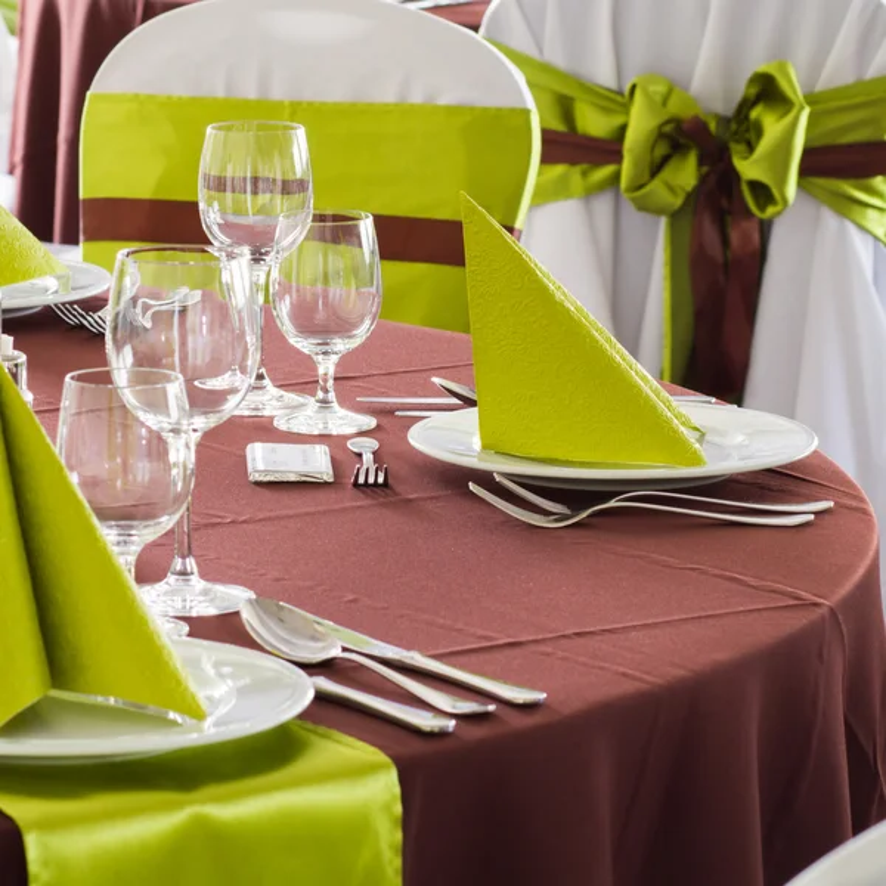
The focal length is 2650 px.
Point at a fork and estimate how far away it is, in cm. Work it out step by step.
Position in the image: (622, 504)
Opposite edges: (468, 486), (814, 519)
Span in the image = √((814 − 468)² + (519 − 486)²) = 348 px
True span ≈ 19.8 cm
Depth = focal length × true span / span in the image = 2650 × 19.8 / 348 = 150.8 cm
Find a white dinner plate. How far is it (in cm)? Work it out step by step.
Position in the image: (719, 451)
Opposite edges: (415, 448), (817, 445)
Span in the image = √((817 − 415)² + (448 − 445)²) = 402 px
True span ≈ 24.7 cm
Depth = focal length × true span / span in the image = 2650 × 24.7 / 402 = 162.8 cm
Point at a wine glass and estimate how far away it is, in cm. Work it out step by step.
Position in the image: (208, 359)
Opposite edges: (182, 247), (200, 613)
Span in the image = √((200 − 182)² + (613 − 247)²) = 366 px
True span ≈ 19.8 cm
Depth = focal length × true span / span in the image = 2650 × 19.8 / 366 = 143.4 cm
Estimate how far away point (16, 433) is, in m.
1.253
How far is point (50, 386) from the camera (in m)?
1.778
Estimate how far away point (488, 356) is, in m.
1.597
